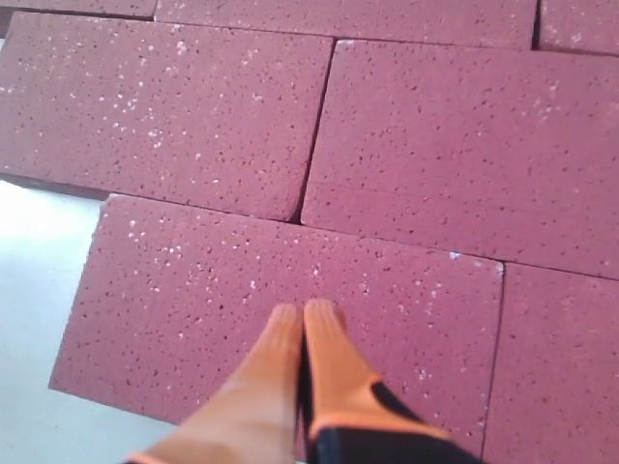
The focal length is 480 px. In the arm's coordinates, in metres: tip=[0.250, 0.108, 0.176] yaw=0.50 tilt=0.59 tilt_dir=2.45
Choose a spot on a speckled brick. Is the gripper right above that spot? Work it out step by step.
Speckled brick: pixel (194, 309)
Spot straight below the gripper: (363, 320)
Gap right in the picture ≈ -0.096 m
Gap up in the picture ≈ 0.004 m
Picture right, in the arm's axes = (cos(yaw), sin(yaw)) = (cos(0.50), sin(0.50)) = (0.878, 0.479)
Picture up, in the arm's axes = (-sin(yaw), cos(yaw)) = (-0.479, 0.878)
Move = gap right × picture right + gap up × picture up = -0.096 × (0.878, 0.479) + 0.004 × (-0.479, 0.878) = (-0.086, -0.042) m
Goal = tip + move = (0.250, 0.108) + (-0.086, -0.042) = (0.164, 0.066) m
Distance to move = √((-0.086)² + (-0.042)²) = 0.096 m
Lined up (within 0.02 m)? 0.096 ≥ 0.02, so no
